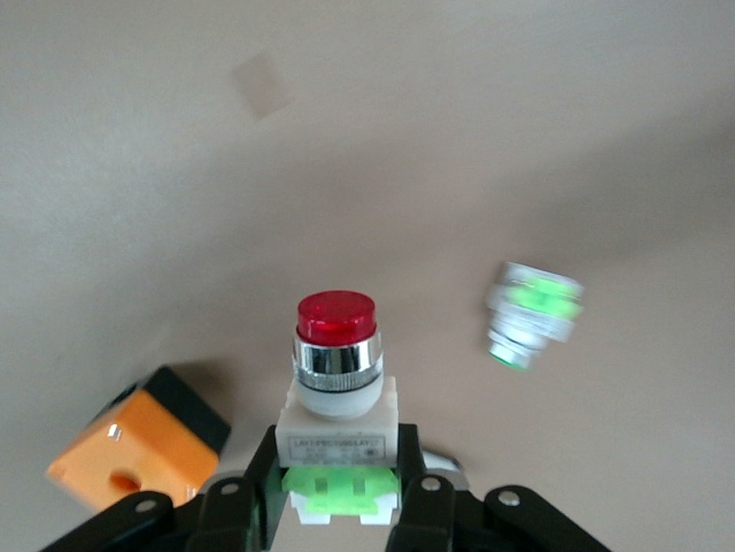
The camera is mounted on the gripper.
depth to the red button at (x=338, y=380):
138 mm
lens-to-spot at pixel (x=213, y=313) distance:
311 mm
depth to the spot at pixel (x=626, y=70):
238 mm
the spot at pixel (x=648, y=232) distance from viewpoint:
274 mm
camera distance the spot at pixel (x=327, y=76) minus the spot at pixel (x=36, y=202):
-38 mm
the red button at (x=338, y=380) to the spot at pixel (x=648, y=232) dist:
235 mm
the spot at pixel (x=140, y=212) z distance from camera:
282 mm
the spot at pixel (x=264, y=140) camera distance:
260 mm
